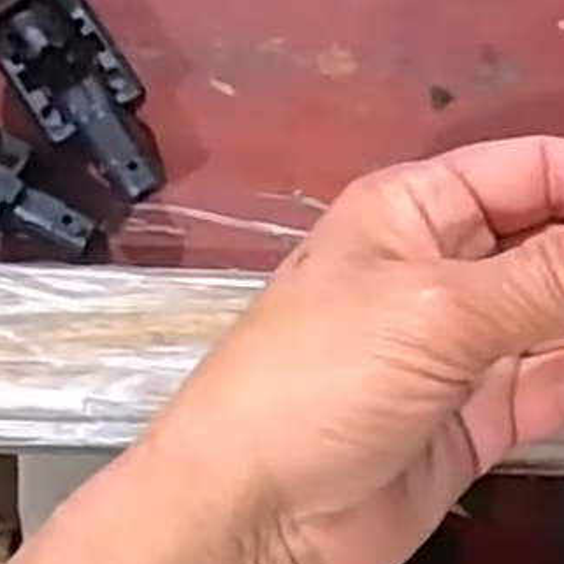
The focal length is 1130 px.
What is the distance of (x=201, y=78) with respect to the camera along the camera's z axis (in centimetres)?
28.9

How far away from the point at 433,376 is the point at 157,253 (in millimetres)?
107

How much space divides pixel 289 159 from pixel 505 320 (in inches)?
3.76

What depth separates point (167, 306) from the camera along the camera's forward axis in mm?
272

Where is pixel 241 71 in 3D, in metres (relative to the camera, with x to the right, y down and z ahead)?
(-0.010, -0.052, 0.288)

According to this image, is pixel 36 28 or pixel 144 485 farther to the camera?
pixel 36 28

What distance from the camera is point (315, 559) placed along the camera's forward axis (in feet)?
0.704

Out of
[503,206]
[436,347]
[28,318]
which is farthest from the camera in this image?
[28,318]

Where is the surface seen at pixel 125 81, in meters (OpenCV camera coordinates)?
(-0.037, -0.047, 0.277)

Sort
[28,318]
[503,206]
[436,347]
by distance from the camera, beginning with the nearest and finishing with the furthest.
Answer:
1. [436,347]
2. [503,206]
3. [28,318]

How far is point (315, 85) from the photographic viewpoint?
285 millimetres

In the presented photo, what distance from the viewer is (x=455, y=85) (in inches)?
11.17

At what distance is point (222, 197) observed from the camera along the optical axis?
0.286m

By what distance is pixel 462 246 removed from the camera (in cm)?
23.2

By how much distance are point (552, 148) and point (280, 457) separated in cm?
9.1

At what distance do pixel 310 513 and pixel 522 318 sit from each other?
0.177 ft

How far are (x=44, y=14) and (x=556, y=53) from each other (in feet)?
0.409

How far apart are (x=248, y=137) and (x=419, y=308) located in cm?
9.9

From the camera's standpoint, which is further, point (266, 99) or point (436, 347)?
point (266, 99)

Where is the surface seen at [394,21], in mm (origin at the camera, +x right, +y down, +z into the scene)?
(28, -64, 286)

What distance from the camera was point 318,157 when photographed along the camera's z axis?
282mm

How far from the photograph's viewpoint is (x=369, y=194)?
230 mm

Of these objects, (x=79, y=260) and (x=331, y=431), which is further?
(x=79, y=260)
